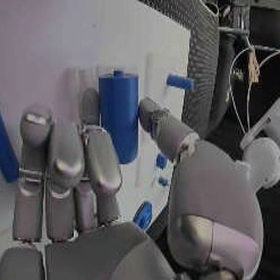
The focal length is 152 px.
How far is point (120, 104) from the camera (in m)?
0.123
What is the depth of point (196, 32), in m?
0.312
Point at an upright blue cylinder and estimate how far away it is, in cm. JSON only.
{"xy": [117, 115], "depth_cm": 12.5}
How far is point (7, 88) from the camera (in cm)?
8.8
